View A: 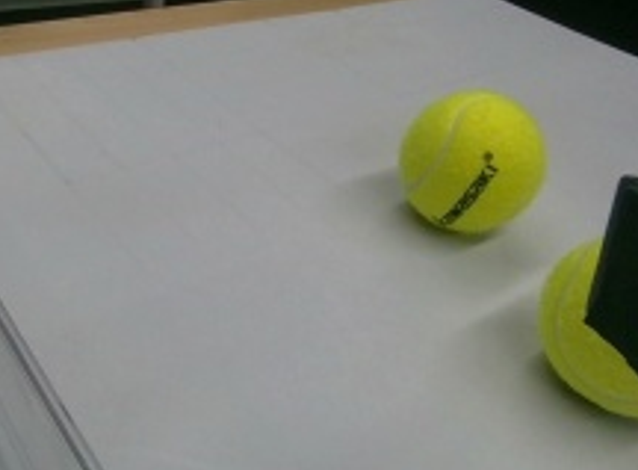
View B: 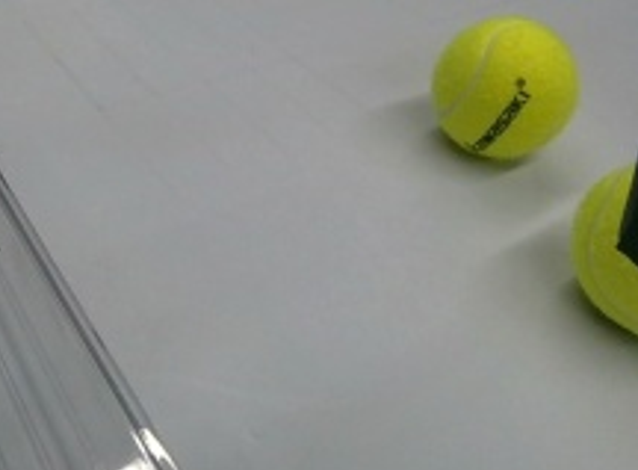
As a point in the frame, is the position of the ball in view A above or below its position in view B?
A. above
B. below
B. below
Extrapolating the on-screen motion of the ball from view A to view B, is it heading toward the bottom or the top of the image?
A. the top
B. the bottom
A. the top
